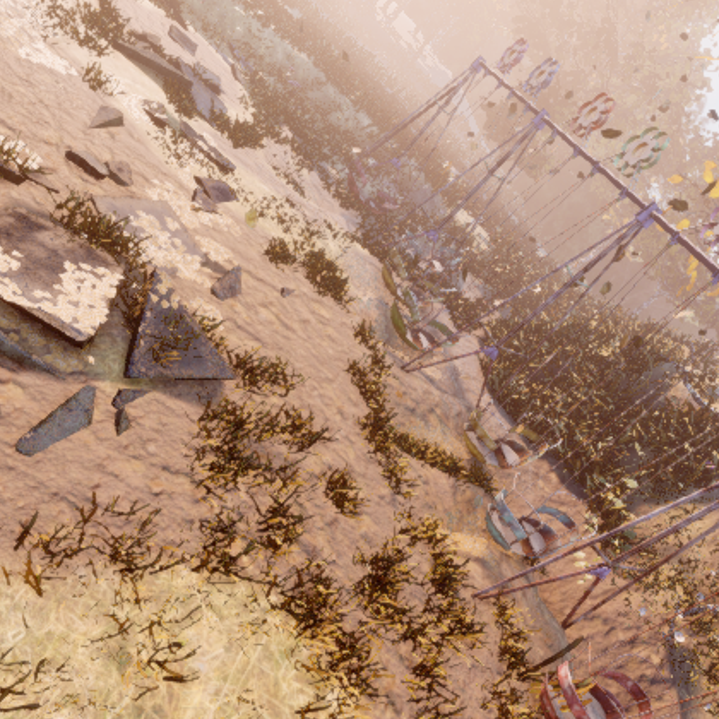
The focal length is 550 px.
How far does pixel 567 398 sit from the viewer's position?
17.5 m

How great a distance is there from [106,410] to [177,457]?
0.97 metres

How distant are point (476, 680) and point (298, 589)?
10.3 feet

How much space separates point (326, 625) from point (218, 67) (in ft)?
64.3

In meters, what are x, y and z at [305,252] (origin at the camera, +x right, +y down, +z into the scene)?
(-1.33, -2.60, 14.18)

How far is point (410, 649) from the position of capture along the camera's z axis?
702cm

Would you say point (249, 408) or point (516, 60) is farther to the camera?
point (516, 60)

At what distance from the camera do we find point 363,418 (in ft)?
34.6

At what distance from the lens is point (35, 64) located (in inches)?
443

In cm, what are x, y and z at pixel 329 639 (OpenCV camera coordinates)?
(-33, 311, 576)

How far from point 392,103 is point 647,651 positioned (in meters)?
37.9

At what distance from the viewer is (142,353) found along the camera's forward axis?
24.1 feet

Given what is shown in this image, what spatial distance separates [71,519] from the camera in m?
5.27

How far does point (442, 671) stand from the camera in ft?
21.5

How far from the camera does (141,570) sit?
5358mm

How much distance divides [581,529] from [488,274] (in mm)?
16467

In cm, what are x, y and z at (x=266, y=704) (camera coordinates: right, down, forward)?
(-94, 349, 519)

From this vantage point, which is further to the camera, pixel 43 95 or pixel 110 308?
pixel 43 95

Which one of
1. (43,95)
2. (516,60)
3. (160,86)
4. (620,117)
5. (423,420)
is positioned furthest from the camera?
(620,117)

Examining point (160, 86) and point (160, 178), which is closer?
point (160, 178)

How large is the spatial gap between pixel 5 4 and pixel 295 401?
9649 millimetres

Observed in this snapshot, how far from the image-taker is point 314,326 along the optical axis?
11.7 m

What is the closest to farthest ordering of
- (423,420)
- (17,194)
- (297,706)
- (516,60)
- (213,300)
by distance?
1. (297,706)
2. (17,194)
3. (213,300)
4. (423,420)
5. (516,60)
